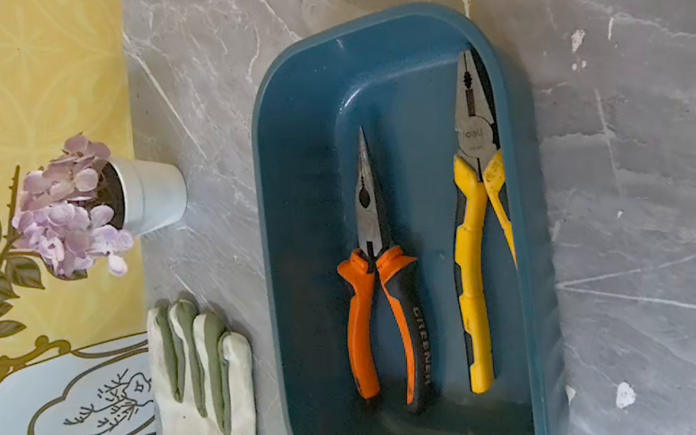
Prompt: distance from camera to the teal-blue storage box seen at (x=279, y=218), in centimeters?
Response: That's 32.6 centimeters.

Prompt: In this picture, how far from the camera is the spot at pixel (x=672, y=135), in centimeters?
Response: Somewhere near 23.2 centimeters.

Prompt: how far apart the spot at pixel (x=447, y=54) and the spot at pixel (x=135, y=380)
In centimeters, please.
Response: I get 49.3 centimeters.

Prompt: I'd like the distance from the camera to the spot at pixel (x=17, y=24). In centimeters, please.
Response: Estimated at 50.6 centimeters.

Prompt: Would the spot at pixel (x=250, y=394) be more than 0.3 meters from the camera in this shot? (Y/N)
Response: Y

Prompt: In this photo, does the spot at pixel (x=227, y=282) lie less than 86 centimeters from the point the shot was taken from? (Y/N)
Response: Y

